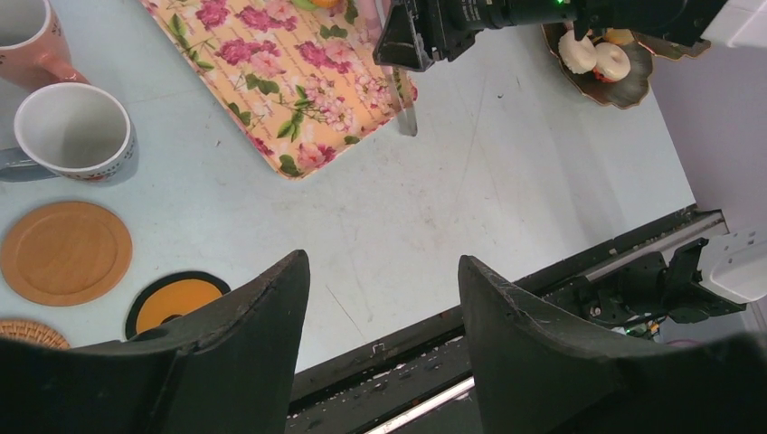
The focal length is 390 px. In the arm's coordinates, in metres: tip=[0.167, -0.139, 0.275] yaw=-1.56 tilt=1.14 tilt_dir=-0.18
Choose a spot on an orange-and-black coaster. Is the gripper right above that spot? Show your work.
Orange-and-black coaster: pixel (187, 289)
Going straight down, the gripper lands at: (283, 290)
Error right in the picture ~ -0.089 m
Error up in the picture ~ 0.000 m
Picture right, in the arm's axes = (cos(yaw), sin(yaw)) = (cos(-1.56), sin(-1.56)) = (0.011, -1.000)
Picture up, in the arm's axes = (-sin(yaw), cos(yaw)) = (1.000, 0.011)
Move = error right * picture right + error up * picture up = -0.089 * (0.011, -1.000) + 0.000 * (1.000, 0.011) = (-0.001, 0.089) m
New position = tip + move = (0.167, -0.139) + (-0.001, 0.089) = (0.166, -0.050) m
Distance to move = sqrt((-0.001)**2 + 0.089**2) = 0.089 m
Lined up (within 0.02 m)? 0.089 >= 0.02, so no
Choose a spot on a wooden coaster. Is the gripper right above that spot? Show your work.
Wooden coaster: pixel (68, 246)
Going straight down, the gripper lands at: (283, 290)
Error right in the picture ~ -0.185 m
Error up in the picture ~ 0.035 m
Picture right, in the arm's axes = (cos(yaw), sin(yaw)) = (cos(-1.56), sin(-1.56)) = (0.011, -1.000)
Picture up, in the arm's axes = (-sin(yaw), cos(yaw)) = (1.000, 0.011)
Move = error right * picture right + error up * picture up = -0.185 * (0.011, -1.000) + 0.035 * (1.000, 0.011) = (0.033, 0.185) m
New position = tip + move = (0.167, -0.139) + (0.033, 0.185) = (0.200, 0.046) m
Distance to move = sqrt(0.033**2 + 0.185**2) = 0.188 m
Lined up (within 0.02 m)? 0.188 >= 0.02, so no
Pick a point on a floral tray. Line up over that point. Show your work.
Floral tray: pixel (280, 58)
Going straight down, the gripper lands at: (283, 290)
Error right in the picture ~ -0.018 m
Error up in the picture ~ 0.259 m
Picture right, in the arm's axes = (cos(yaw), sin(yaw)) = (cos(-1.56), sin(-1.56)) = (0.011, -1.000)
Picture up, in the arm's axes = (-sin(yaw), cos(yaw)) = (1.000, 0.011)
Move = error right * picture right + error up * picture up = -0.018 * (0.011, -1.000) + 0.259 * (1.000, 0.011) = (0.259, 0.021) m
New position = tip + move = (0.167, -0.139) + (0.259, 0.021) = (0.426, -0.118) m
Distance to move = sqrt(0.259**2 + 0.021**2) = 0.260 m
Lined up before the move (within 0.02 m)? 0.260 >= 0.02, so no
